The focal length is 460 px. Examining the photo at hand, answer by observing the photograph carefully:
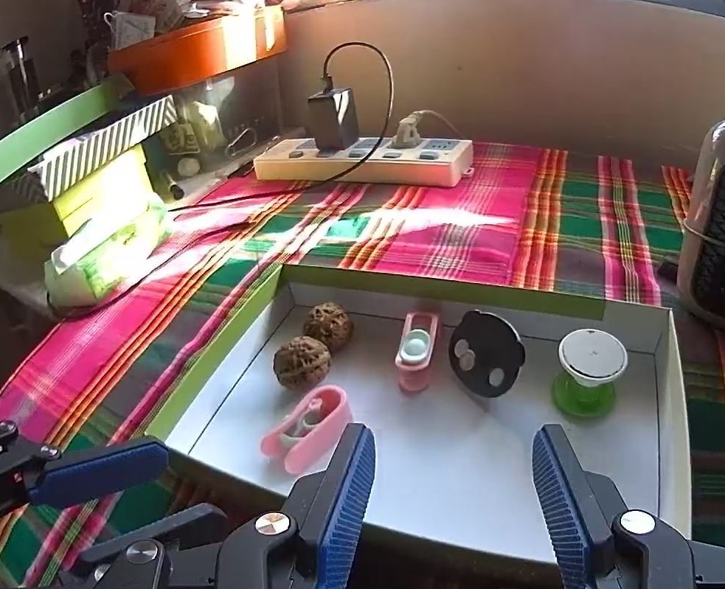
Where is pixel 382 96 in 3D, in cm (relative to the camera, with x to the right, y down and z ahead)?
(1.9, -28.8, 61.7)

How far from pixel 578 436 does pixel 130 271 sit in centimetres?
40.1

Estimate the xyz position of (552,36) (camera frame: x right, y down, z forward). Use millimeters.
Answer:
(216, -324, 458)

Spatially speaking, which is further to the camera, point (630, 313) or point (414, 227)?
point (414, 227)

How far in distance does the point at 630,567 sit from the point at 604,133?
560mm

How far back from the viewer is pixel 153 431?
0.20 m

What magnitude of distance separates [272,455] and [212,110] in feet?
1.72

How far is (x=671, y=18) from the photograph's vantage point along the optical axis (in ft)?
1.19

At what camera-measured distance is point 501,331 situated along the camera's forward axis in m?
0.21

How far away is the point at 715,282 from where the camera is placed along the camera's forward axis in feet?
0.67

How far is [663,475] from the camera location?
15.8cm

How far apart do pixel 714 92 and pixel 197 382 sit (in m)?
0.59

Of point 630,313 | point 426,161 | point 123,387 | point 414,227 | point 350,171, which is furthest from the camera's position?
point 350,171

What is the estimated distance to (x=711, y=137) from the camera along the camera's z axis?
7.33 inches

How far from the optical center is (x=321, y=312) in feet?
0.87

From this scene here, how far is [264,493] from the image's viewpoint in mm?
168

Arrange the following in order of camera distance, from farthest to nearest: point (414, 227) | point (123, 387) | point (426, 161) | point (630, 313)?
point (426, 161), point (414, 227), point (123, 387), point (630, 313)

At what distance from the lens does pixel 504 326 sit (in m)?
0.21

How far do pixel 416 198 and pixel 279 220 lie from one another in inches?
5.20

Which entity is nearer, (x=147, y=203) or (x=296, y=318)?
(x=296, y=318)

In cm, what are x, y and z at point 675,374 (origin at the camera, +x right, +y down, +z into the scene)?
(14.3, 3.6, 17.1)

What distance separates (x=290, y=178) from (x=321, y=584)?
0.49 m

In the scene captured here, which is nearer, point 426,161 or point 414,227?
point 414,227
